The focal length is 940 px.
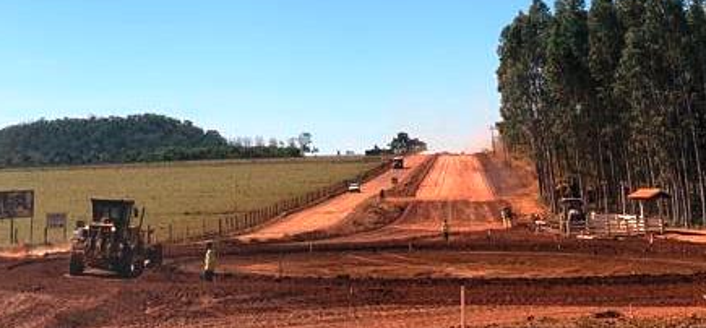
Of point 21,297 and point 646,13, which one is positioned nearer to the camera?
point 21,297

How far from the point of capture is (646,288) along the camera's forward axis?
3601cm

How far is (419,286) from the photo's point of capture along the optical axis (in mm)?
35455

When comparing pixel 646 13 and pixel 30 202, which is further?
pixel 646 13

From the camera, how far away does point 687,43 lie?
234 ft

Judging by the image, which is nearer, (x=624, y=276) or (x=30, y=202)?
(x=624, y=276)

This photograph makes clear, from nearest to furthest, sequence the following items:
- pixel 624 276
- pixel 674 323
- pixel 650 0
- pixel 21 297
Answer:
pixel 674 323, pixel 21 297, pixel 624 276, pixel 650 0

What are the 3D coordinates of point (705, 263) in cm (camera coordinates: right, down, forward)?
(1617, 461, 4665)

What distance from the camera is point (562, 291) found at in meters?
34.4

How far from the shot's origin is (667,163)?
80165mm

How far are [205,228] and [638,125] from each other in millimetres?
34742

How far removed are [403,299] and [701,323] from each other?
9.34m

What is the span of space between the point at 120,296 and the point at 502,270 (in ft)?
65.6

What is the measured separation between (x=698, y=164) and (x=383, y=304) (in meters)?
50.9

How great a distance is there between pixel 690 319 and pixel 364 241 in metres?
41.7

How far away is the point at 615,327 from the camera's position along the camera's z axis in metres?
24.0

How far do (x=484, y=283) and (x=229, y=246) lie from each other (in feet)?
82.8

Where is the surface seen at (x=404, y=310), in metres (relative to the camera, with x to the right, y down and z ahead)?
(1.43, 4.29, 28.09)

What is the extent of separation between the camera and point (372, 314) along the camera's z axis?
27203 mm

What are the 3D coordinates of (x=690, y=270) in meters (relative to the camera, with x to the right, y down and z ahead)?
(14.62, 4.64, 43.95)

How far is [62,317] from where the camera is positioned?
25.1 meters

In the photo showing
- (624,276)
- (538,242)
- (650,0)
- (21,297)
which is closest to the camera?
(21,297)

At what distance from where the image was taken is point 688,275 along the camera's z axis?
1576 inches
